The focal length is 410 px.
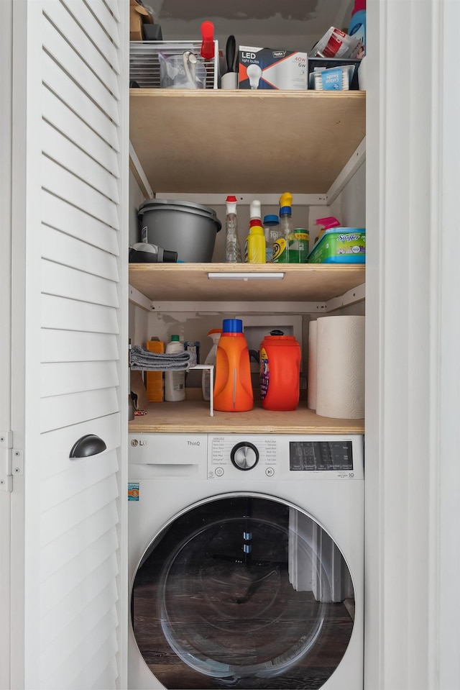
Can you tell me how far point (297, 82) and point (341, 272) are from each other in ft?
1.91

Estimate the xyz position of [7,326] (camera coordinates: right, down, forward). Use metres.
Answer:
(-0.37, -0.03, 0.68)

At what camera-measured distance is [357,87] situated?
1271mm

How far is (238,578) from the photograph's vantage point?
3.63 ft

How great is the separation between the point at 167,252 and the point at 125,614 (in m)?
0.99

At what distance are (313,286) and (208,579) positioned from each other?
95 cm

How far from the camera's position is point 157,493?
1.13m

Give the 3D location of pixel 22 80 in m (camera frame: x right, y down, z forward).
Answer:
(-0.34, -0.43, 0.67)

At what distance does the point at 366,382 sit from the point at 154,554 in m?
0.73

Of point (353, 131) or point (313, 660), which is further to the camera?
point (353, 131)

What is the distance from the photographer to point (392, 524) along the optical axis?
990mm

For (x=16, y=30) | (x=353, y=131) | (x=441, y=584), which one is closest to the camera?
(x=16, y=30)

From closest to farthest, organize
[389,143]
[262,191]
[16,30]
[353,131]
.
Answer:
[16,30] < [389,143] < [353,131] < [262,191]

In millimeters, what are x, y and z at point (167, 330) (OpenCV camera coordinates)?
(-270, -62, 1786)

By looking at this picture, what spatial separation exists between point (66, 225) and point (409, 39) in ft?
2.85

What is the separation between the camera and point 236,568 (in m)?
1.11

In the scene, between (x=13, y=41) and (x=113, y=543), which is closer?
(x=13, y=41)

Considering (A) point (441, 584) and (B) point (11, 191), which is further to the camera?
(A) point (441, 584)

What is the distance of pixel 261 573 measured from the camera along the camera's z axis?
1.11m

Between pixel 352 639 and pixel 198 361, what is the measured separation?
3.58 ft

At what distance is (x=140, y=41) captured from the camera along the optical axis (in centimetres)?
124

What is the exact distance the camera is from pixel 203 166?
5.09 ft

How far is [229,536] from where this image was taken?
1107 millimetres
